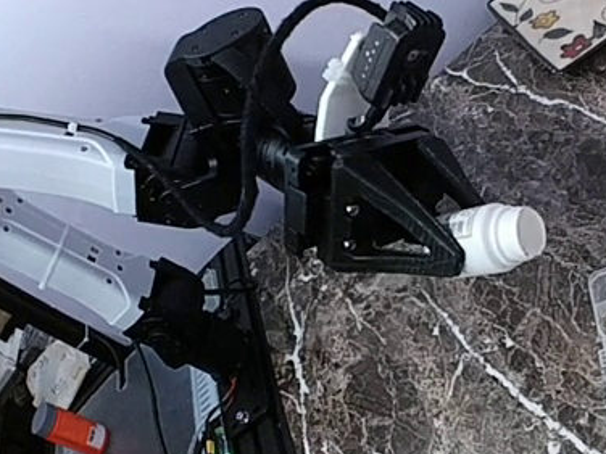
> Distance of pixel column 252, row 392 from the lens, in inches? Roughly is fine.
22
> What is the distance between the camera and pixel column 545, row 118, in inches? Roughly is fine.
19
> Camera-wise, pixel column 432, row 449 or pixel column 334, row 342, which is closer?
pixel column 432, row 449
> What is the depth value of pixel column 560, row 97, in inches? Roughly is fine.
19
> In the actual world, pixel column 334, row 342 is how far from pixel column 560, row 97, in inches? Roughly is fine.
13
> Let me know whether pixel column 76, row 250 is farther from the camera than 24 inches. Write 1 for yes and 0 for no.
0
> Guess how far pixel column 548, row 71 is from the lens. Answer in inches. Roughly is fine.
20
